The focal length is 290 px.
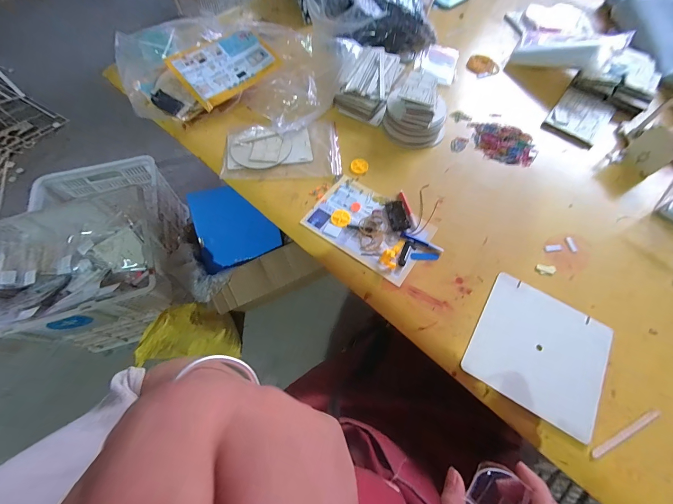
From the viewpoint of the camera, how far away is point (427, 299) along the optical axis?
0.472 meters

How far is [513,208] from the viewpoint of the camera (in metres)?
0.558

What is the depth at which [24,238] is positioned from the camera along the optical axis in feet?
2.818

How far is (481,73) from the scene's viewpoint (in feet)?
2.411

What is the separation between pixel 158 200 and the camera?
109.9 cm

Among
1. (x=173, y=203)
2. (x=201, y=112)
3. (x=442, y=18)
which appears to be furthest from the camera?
(x=173, y=203)

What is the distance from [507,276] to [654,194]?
40.7cm

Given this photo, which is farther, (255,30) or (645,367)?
(255,30)

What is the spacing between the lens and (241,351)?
1142 millimetres

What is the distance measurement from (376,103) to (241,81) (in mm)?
304

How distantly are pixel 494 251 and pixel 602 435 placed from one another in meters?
0.284

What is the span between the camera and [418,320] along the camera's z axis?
17.96 inches

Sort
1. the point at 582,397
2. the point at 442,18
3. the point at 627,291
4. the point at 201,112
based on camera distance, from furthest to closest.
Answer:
the point at 442,18 > the point at 201,112 > the point at 627,291 > the point at 582,397

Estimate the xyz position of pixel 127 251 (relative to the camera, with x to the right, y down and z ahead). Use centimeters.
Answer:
(-64.1, -0.2, 90.1)

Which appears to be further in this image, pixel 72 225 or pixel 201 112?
pixel 72 225

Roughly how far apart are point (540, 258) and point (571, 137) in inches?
13.38

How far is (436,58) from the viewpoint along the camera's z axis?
0.755 m

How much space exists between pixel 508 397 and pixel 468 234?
0.860 feet

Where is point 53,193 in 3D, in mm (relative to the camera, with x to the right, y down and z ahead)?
(-1062, -222, 1106)

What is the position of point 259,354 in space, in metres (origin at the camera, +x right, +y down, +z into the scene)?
(-0.297, 0.391, 1.127)

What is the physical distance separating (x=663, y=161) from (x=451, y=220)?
434 mm

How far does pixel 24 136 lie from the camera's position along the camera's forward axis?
1661 millimetres

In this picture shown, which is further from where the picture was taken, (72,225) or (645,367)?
(72,225)
